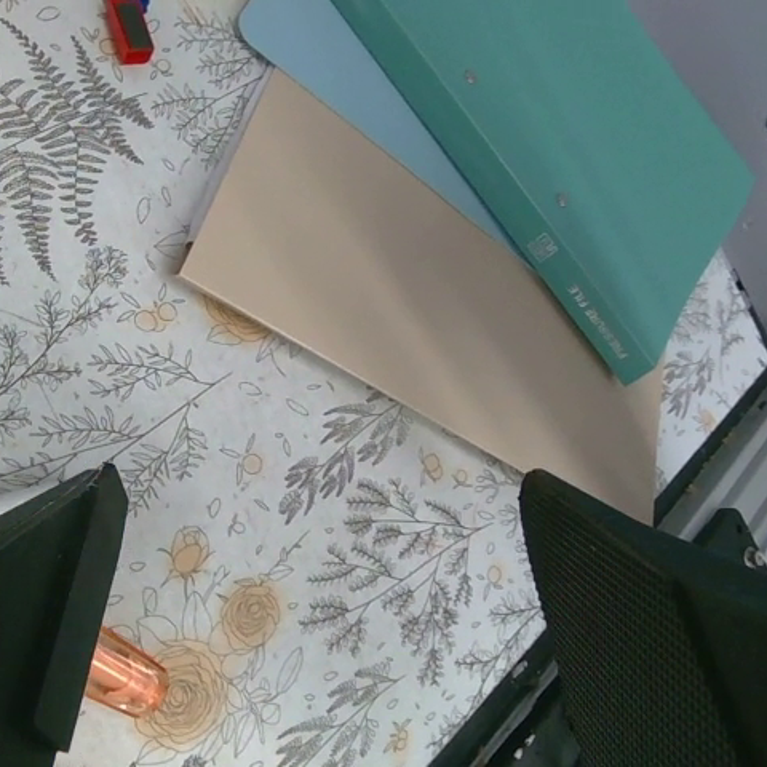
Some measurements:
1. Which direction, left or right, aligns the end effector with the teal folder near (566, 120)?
Right.
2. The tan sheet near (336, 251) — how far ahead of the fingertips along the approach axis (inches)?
~7.2 in.
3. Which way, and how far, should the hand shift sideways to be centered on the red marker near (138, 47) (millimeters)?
Left by 81 mm.
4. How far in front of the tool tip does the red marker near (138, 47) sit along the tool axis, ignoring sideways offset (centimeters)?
~22.5 cm.
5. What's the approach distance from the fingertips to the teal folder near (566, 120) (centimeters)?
~31.2 cm.
